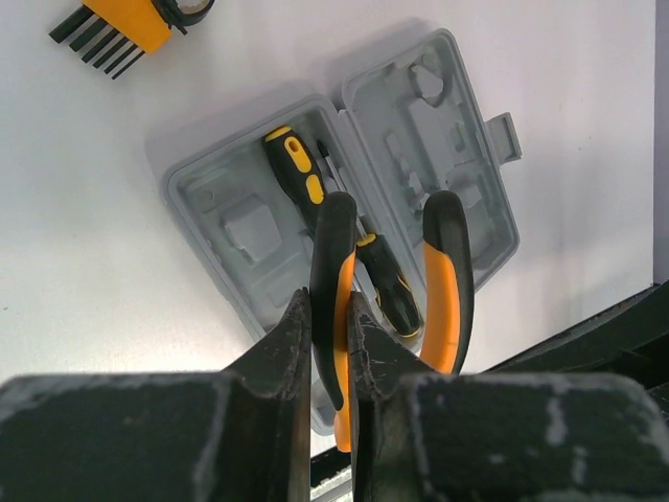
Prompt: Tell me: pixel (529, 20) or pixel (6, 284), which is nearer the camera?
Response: Pixel (6, 284) is nearer the lens.

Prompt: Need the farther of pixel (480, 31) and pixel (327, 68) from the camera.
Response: Looks like pixel (480, 31).

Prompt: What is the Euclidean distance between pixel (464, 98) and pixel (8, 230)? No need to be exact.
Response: approx 316 mm

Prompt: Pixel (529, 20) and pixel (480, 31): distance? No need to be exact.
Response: My estimate is 79 mm.

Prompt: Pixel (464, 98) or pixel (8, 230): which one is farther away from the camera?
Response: Pixel (464, 98), it's more distant.

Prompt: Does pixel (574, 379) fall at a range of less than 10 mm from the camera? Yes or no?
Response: no

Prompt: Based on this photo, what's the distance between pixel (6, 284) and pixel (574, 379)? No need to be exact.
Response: I get 240 mm.

